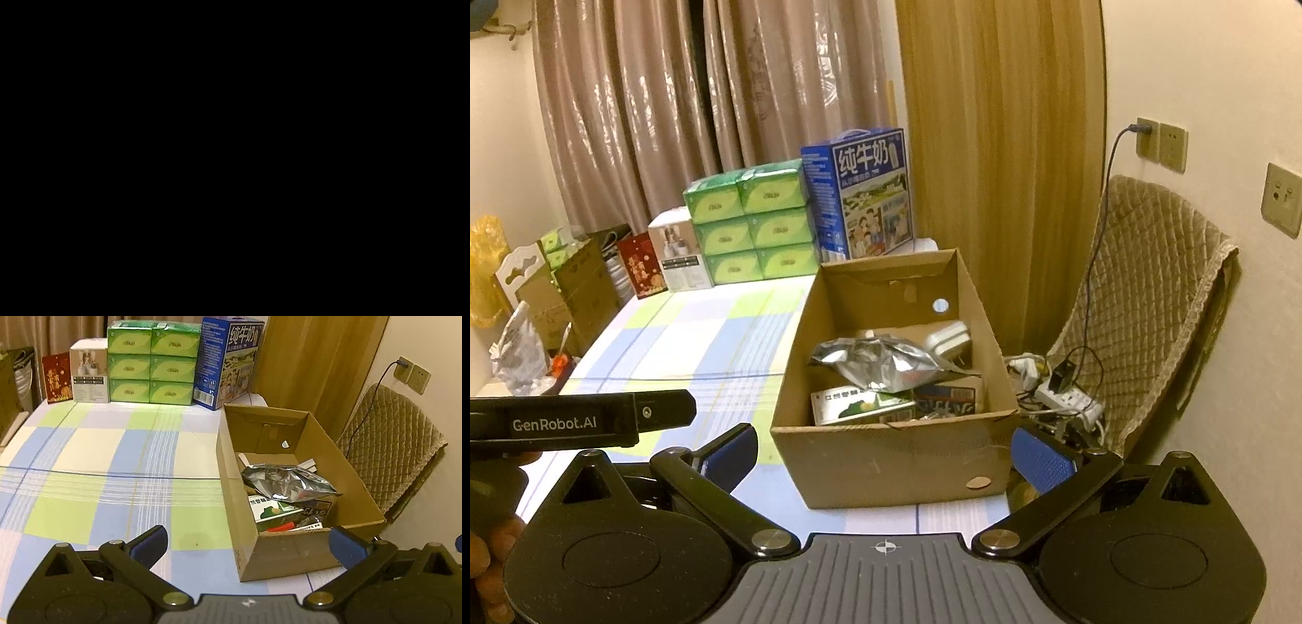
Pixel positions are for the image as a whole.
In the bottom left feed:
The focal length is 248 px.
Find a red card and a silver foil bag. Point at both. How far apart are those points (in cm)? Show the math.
Red card: at (57, 378), depth ≈ 54.8 cm
Silver foil bag: at (287, 484), depth ≈ 41.3 cm
Offset across the image ≈ 71.4 cm
Depth offset = 54.8 - 41.3 = 13.5 cm
Straight-line distance = √(offset across the image² + depth offset²) = √(71.4² + 13.5²) = 72.7 cm
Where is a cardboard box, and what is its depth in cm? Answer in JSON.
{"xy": [287, 555], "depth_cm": 31.8}
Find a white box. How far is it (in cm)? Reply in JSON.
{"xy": [89, 372], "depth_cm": 57.5}
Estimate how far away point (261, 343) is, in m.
0.777
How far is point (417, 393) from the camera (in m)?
0.706
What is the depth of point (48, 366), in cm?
50.7
